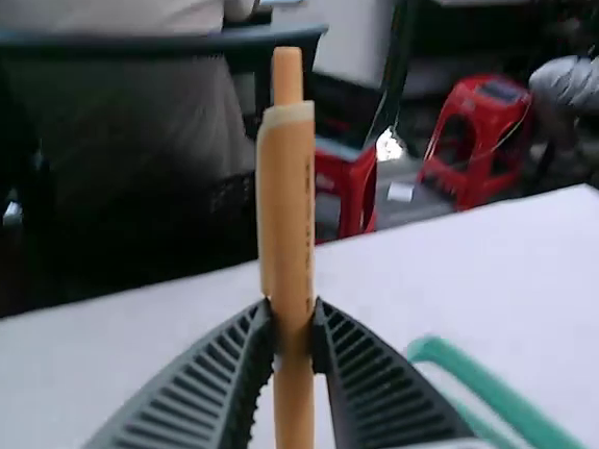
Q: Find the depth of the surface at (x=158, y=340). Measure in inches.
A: Approximately 19.3 in.
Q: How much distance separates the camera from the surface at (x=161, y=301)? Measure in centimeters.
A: The camera is 53.2 cm from the surface at (x=161, y=301).
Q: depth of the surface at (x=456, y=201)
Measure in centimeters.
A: Its depth is about 203.0 cm.
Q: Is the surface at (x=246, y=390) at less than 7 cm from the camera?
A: no
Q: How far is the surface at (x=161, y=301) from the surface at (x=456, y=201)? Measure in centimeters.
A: My estimate is 172.5 cm.
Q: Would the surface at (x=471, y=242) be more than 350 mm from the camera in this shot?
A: yes
